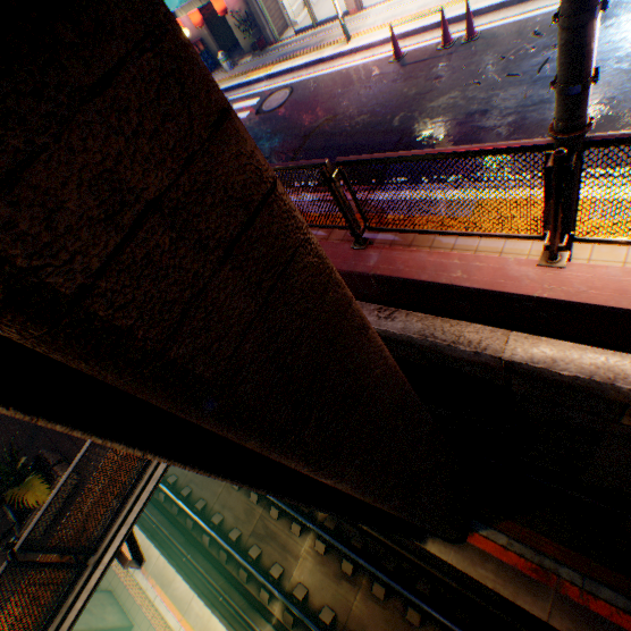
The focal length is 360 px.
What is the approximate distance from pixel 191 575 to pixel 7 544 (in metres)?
8.78

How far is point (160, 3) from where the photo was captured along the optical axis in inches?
54.3

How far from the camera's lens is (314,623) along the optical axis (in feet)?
32.4

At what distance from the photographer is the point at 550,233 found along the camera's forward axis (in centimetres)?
349

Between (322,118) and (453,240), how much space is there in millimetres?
6630

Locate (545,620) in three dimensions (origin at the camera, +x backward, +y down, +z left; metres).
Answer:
(-7.39, 6.15, -4.62)

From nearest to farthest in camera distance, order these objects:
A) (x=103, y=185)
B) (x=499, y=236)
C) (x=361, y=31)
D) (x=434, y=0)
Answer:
(x=103, y=185), (x=499, y=236), (x=434, y=0), (x=361, y=31)

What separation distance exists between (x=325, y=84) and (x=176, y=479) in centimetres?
1556

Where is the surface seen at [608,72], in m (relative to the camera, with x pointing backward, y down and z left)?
(-6.54, -4.22, -5.07)

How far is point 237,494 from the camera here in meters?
13.2

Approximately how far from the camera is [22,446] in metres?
7.74

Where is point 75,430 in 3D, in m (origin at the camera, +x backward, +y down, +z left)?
(-2.14, 0.70, 1.45)

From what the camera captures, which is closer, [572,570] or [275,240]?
[275,240]

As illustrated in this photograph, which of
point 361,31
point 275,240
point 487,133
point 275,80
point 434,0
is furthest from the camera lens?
point 275,80

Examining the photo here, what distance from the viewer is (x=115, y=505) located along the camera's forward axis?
18.7 ft

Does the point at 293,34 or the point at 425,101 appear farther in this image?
the point at 293,34

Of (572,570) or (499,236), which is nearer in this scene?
(499,236)

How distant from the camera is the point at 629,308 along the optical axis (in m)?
3.28

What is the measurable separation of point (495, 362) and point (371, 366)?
2.03 metres

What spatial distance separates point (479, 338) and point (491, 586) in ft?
22.6

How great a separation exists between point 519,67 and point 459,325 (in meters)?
6.44

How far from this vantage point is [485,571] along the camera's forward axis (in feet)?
26.8

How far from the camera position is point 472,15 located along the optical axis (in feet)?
31.0
